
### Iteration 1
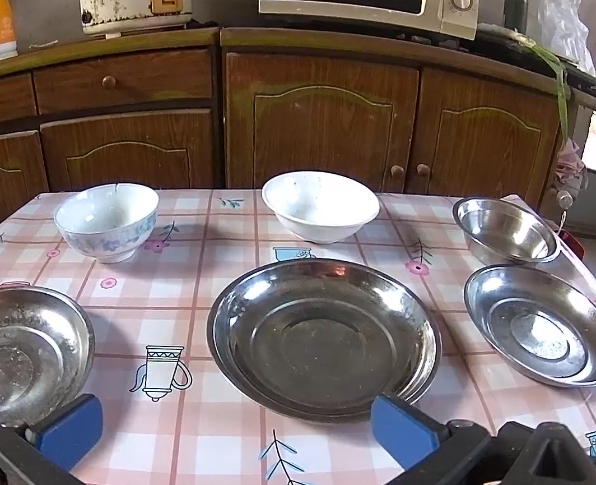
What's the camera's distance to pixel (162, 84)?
736 millimetres.
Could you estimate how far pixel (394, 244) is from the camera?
562 millimetres.
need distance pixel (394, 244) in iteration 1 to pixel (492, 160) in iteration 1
466 millimetres.
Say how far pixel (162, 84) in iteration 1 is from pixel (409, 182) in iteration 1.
536 millimetres.

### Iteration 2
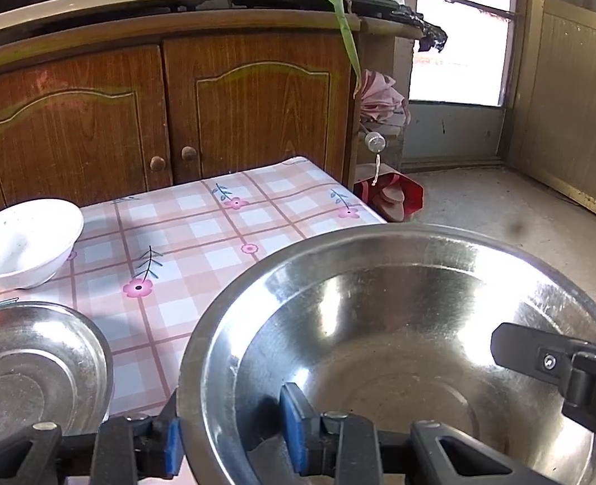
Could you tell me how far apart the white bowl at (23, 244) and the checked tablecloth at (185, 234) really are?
208 millimetres.
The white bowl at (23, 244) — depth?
433 millimetres.

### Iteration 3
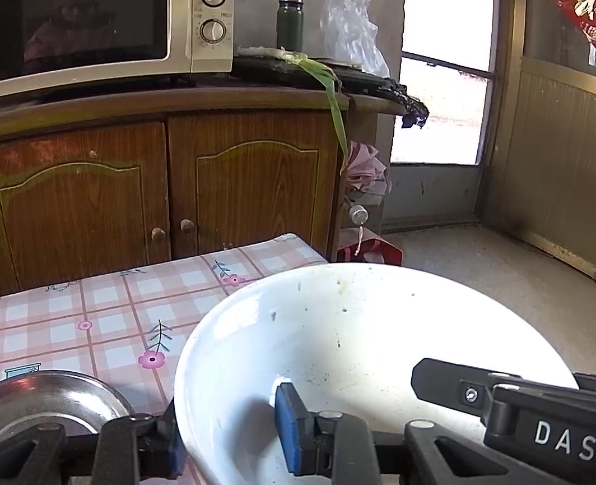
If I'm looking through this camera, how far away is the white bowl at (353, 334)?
190 millimetres.
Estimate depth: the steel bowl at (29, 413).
332 millimetres.
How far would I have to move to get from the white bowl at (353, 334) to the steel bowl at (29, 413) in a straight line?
352 millimetres.
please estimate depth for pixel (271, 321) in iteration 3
172 millimetres.
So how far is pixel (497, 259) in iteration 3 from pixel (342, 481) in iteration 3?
2068 millimetres.

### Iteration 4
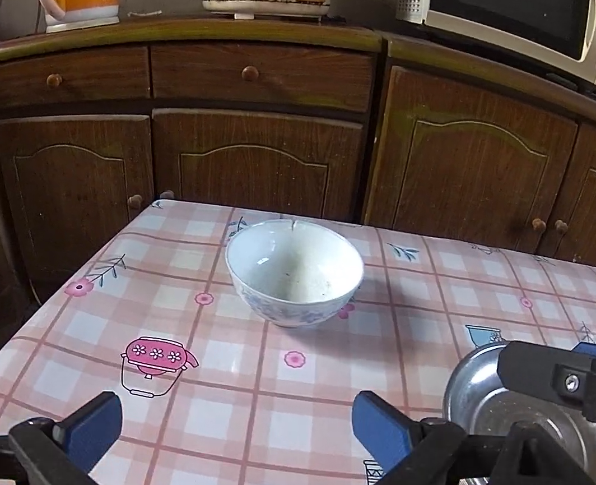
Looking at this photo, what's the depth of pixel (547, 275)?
537 millimetres.
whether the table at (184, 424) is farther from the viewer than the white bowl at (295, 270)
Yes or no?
No.

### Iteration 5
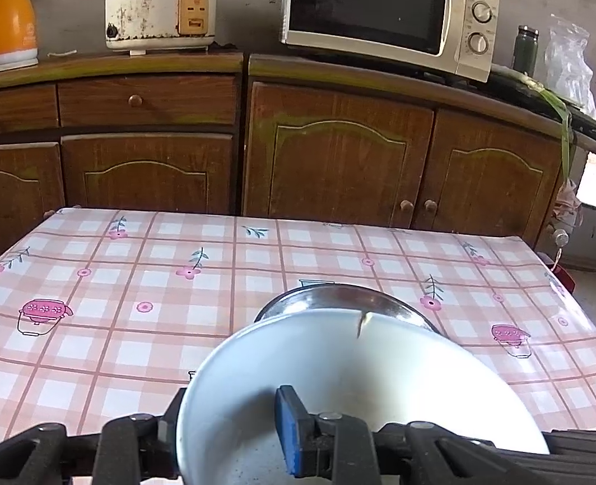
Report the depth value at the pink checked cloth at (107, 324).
420 millimetres.
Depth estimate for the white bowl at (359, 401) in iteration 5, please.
165 millimetres.

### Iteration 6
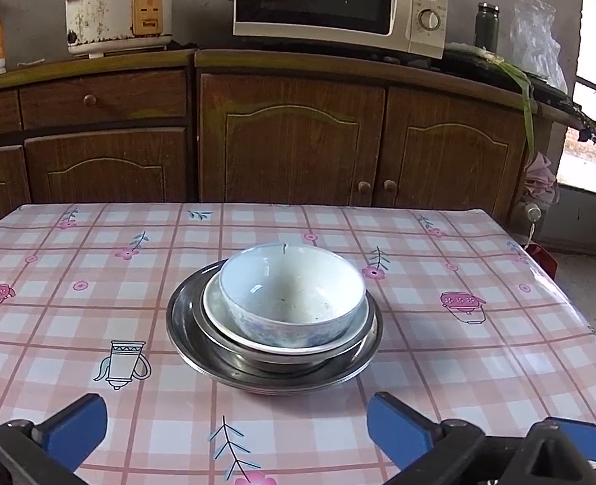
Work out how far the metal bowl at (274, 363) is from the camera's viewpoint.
316 millimetres.
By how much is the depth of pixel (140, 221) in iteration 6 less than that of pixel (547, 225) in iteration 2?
1005 millimetres.
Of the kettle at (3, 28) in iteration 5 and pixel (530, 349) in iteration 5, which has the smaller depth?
Pixel (530, 349) in iteration 5.
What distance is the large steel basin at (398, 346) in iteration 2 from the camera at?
190 millimetres.
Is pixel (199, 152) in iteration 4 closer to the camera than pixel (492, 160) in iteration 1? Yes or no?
Yes.
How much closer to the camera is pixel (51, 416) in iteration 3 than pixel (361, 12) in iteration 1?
418 millimetres.
